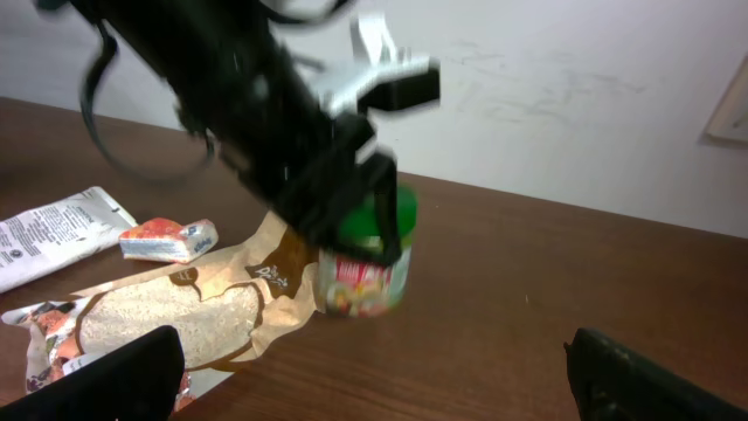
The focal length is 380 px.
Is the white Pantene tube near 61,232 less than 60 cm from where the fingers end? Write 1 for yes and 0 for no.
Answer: 1
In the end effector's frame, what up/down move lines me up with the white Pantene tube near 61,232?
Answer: down by 9.1 cm
